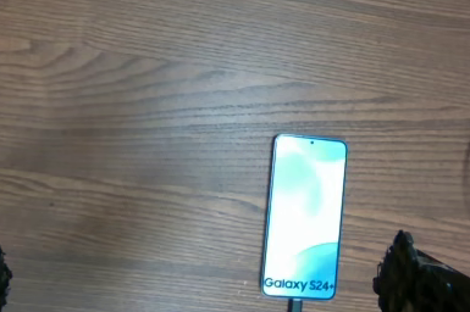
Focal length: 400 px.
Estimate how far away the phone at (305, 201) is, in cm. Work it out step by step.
Real span: about 15.7 cm
Edges: (297, 297), (312, 137)
Span in the image = sqrt((312 - 297)^2 + (297 - 137)^2) = 161 px
Depth = focal length * real span / span in the image = 400 * 15.7 / 161 = 39.0 cm
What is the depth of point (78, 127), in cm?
37.6
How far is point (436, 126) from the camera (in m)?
0.42
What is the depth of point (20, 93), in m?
0.37
